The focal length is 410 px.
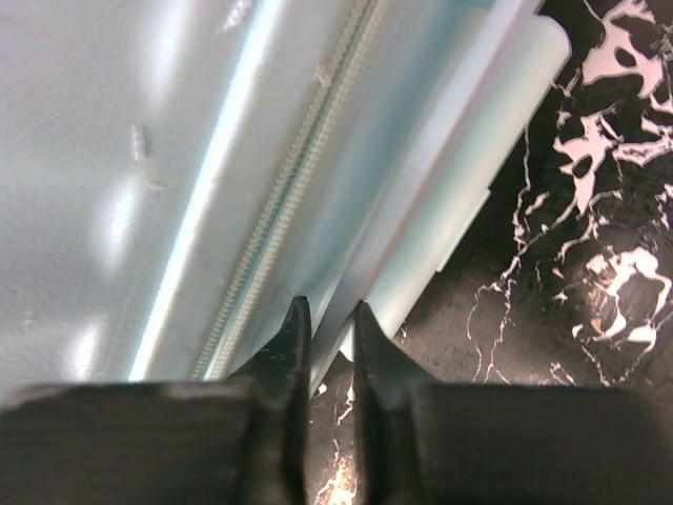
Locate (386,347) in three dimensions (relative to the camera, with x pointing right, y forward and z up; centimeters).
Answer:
(1.1, 9.8, -2.2)

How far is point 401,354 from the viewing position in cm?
9.3

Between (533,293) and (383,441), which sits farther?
(533,293)

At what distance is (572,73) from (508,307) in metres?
0.105

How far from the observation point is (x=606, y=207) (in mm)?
170

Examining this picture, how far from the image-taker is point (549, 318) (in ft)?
0.612

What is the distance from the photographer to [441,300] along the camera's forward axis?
0.210 m

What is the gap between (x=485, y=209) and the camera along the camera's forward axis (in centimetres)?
19.3

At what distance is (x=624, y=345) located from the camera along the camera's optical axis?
0.174 m

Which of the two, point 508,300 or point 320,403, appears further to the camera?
point 320,403

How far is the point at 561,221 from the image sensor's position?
0.179m

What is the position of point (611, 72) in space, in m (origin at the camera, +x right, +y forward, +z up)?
(0.108, 0.162, 0.074)

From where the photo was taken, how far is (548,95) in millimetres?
175

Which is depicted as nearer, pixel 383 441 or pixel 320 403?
pixel 383 441

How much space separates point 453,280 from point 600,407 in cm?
17.7

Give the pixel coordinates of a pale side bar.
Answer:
[473, 167]

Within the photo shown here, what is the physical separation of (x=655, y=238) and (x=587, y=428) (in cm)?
17.2
